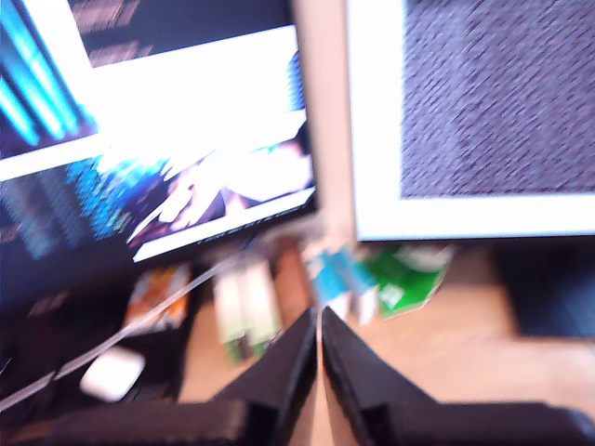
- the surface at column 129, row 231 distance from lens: 48.4 centimeters
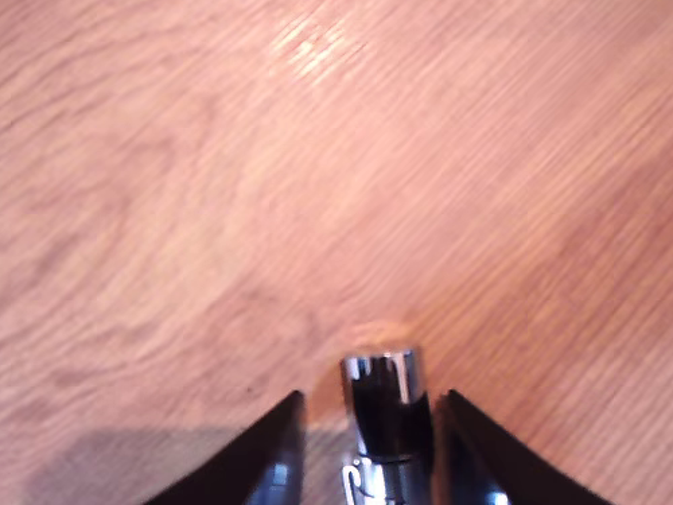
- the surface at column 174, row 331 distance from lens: 13.6 centimeters
